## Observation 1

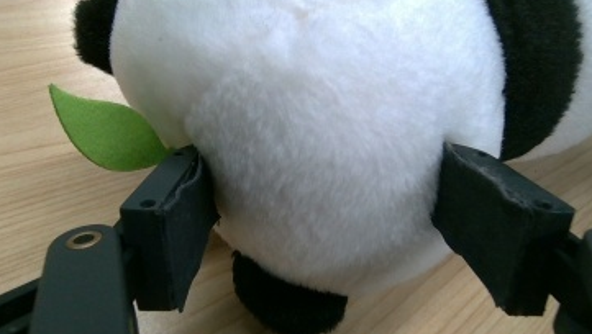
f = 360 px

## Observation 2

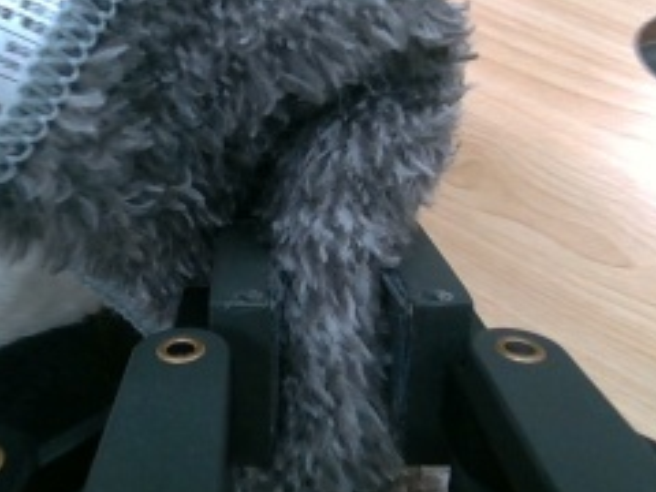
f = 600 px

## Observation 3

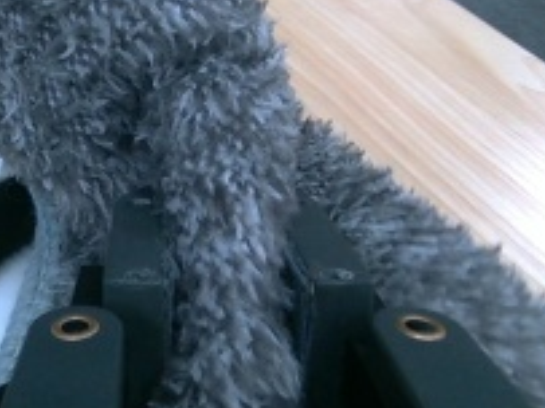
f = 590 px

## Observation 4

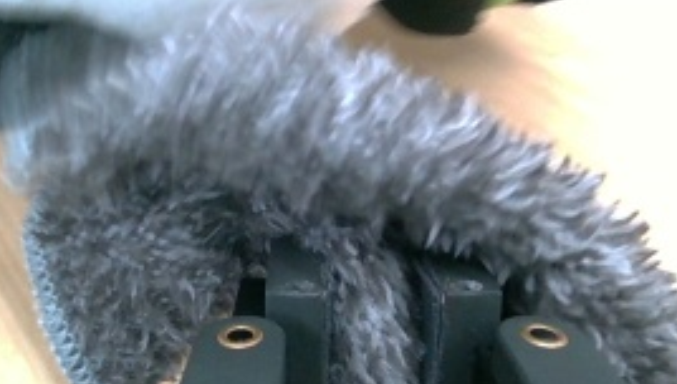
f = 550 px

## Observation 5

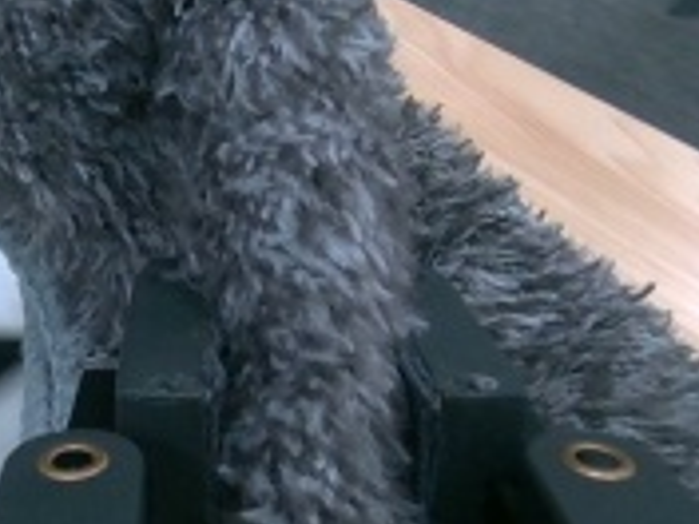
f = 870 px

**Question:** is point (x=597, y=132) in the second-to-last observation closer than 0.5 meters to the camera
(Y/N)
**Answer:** Y

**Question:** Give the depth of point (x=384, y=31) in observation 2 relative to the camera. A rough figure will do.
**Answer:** about 0.08 meters

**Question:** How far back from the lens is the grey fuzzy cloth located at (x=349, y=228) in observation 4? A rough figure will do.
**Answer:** about 0.09 meters

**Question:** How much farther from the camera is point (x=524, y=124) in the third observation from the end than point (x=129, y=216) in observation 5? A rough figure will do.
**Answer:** 0.25 meters

